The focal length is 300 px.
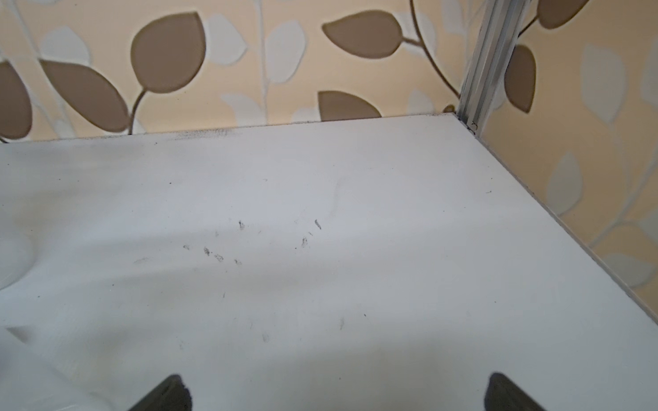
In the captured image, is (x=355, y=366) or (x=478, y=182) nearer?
(x=355, y=366)

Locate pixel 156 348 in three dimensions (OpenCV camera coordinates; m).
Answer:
(-0.114, 0.089, 0.193)

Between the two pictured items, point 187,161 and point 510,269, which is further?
point 187,161

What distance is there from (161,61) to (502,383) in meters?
0.465

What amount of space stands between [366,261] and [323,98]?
0.966 feet

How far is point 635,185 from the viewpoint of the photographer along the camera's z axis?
0.249m

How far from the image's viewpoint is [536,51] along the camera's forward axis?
35.1cm

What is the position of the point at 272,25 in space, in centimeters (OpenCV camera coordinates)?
(-7.4, -21.8, 40.0)

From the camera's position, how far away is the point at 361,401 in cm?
16.9

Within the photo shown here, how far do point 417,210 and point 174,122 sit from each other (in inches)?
14.19

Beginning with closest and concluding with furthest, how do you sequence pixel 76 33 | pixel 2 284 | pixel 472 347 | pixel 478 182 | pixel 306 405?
pixel 306 405, pixel 472 347, pixel 2 284, pixel 478 182, pixel 76 33

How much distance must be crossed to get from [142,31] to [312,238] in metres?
0.328

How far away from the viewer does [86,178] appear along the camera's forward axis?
34.1 centimetres

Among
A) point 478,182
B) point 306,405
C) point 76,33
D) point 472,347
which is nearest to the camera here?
point 306,405

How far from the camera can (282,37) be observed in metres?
0.409

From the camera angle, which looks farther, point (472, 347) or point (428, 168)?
point (428, 168)

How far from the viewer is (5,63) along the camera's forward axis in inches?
14.39

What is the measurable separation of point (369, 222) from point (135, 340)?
0.669 feet

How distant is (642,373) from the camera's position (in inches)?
7.24

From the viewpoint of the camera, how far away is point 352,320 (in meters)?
0.208

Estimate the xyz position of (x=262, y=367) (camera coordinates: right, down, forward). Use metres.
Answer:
(-0.042, 0.096, 0.184)

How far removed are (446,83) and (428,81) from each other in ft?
0.094

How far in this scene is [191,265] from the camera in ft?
0.804
